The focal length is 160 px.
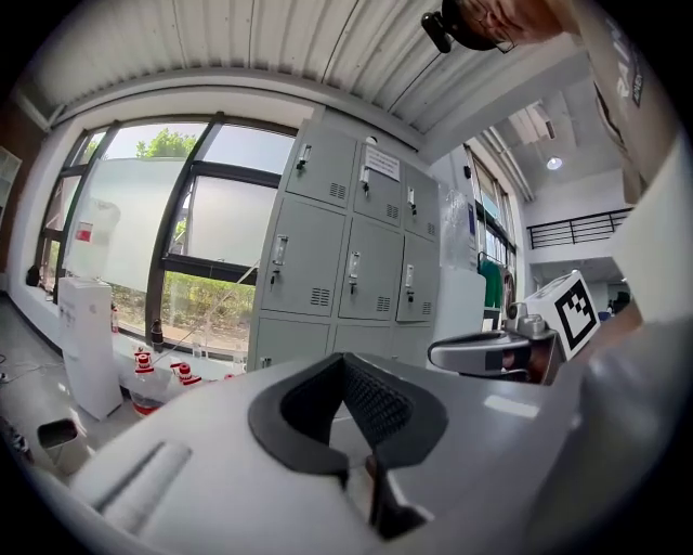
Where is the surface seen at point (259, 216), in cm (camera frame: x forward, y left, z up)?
(121.8, 69.0, 48.7)

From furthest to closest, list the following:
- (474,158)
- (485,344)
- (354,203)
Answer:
(474,158), (354,203), (485,344)

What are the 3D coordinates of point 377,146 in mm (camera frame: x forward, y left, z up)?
(757, -189, 711)

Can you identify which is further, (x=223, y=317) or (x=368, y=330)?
(x=223, y=317)

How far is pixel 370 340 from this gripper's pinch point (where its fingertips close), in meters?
0.634

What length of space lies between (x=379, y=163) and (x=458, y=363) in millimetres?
924

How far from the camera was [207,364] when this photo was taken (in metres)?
0.884

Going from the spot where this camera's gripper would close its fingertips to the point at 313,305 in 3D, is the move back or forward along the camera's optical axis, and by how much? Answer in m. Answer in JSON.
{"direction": "forward", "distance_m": 0.492}

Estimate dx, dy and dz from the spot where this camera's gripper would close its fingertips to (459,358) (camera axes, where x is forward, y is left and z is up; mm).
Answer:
(23, -109, -30)

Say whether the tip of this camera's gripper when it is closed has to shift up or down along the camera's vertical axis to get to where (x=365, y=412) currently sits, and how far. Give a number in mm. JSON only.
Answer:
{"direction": "down", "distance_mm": 25}

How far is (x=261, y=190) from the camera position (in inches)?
48.41

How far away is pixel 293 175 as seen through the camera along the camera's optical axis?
58.9 centimetres

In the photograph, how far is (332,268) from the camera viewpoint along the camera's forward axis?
2.089 feet

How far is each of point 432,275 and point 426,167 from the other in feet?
5.088

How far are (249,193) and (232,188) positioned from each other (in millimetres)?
167

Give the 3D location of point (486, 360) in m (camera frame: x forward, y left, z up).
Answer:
(0.115, -0.136, -0.081)

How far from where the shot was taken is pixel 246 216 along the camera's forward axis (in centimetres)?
118.1

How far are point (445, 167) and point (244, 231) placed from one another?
2.541 metres

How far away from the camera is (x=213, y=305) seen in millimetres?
1056

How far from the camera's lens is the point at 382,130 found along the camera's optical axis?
138.5 cm

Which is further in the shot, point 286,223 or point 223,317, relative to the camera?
point 223,317

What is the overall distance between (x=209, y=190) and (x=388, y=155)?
4.654ft

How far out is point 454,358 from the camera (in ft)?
0.449

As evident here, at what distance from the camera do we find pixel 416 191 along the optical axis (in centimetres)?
84.2

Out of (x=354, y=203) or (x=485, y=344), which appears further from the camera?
(x=354, y=203)

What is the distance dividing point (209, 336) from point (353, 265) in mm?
1257

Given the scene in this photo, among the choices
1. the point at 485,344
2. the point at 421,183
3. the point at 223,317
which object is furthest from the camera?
the point at 223,317
